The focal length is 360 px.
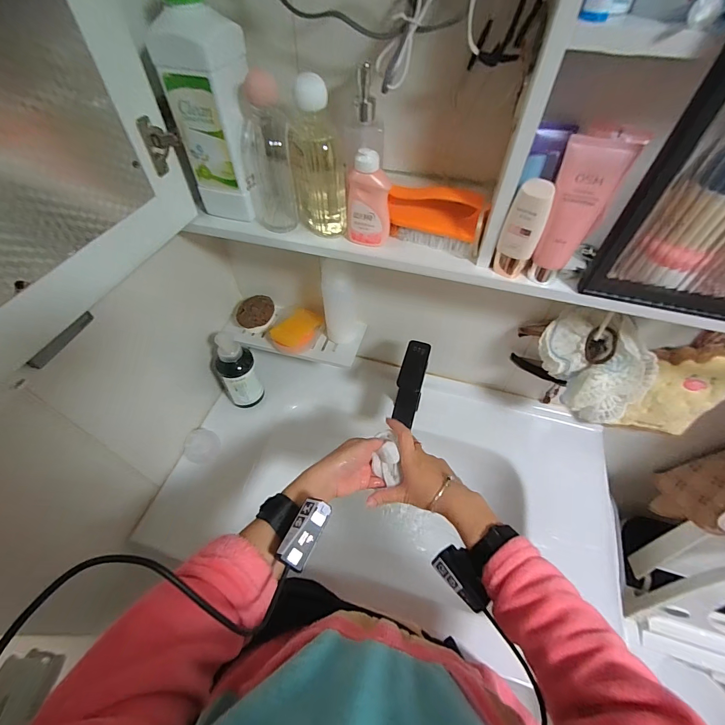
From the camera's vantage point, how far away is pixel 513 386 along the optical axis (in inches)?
29.55

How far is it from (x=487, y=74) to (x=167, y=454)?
733mm

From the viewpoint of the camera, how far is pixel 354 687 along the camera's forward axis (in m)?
0.275

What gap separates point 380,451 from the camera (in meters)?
0.509

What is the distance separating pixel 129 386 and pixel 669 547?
1.126 m

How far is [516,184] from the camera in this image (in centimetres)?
36.9

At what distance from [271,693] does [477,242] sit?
18.45 inches

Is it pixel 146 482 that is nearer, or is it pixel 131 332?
pixel 131 332

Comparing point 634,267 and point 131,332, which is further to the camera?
point 131,332

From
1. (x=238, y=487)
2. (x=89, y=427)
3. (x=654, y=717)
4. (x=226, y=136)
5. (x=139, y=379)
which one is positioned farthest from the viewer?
(x=238, y=487)

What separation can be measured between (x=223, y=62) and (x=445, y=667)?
2.114ft

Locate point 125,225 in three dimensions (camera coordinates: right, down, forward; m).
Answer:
(-0.274, -0.158, 0.413)

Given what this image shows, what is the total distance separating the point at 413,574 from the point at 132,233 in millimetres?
717

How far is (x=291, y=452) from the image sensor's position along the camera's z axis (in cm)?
73.9

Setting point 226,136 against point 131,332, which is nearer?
point 226,136

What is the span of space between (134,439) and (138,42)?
0.524 m

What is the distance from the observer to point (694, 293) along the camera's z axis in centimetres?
38.8

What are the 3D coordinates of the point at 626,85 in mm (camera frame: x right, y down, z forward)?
(259, -272, 350)

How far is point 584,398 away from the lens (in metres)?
0.542

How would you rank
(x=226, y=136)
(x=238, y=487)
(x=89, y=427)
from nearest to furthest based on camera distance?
1. (x=226, y=136)
2. (x=89, y=427)
3. (x=238, y=487)

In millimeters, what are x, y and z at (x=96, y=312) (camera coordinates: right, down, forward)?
(-332, -63, 447)

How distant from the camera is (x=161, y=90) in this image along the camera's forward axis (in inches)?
16.04

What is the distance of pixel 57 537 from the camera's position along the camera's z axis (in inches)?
19.50
